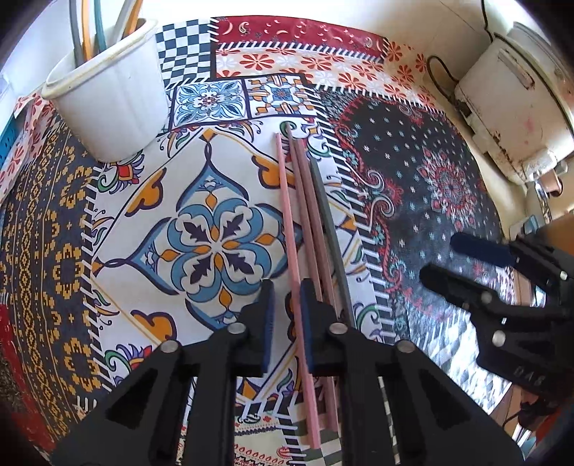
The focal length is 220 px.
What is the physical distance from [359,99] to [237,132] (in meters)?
0.146

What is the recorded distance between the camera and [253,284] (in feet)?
0.413

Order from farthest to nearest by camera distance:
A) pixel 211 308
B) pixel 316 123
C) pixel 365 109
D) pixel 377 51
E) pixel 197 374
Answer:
pixel 377 51 > pixel 365 109 > pixel 316 123 > pixel 211 308 > pixel 197 374

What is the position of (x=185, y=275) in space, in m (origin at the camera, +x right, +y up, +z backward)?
(-0.060, -0.027, -0.119)

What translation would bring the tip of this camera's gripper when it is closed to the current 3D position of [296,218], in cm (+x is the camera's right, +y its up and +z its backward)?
(0.6, 4.3, -1.3)

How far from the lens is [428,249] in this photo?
0.159 m

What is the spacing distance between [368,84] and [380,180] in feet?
0.505

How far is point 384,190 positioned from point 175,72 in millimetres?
244

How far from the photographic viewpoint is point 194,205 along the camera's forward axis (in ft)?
0.437

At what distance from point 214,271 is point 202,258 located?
0.036ft

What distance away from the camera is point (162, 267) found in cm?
11.8

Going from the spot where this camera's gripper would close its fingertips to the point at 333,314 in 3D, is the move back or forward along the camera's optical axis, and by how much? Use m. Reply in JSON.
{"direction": "back", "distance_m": 0.041}

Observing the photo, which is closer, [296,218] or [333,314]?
[333,314]

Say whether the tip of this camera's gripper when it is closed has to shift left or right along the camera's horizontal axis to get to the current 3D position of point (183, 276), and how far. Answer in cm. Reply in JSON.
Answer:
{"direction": "left", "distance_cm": 6.1}

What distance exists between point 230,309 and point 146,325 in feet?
0.182

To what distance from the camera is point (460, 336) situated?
140mm

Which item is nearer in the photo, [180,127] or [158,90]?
[158,90]

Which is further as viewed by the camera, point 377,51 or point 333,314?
point 377,51

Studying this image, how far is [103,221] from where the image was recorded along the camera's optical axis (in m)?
0.115

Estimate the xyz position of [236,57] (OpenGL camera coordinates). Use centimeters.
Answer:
(-5.9, 20.0, -19.2)

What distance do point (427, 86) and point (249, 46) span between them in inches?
12.28

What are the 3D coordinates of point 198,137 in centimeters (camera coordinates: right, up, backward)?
(-6.8, 7.2, -15.0)

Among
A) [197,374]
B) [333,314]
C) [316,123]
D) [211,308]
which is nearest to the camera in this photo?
[197,374]

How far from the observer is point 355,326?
0.126 metres

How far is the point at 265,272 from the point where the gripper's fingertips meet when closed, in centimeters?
1.6

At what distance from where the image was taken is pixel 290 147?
16.0cm

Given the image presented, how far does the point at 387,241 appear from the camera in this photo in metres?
0.153
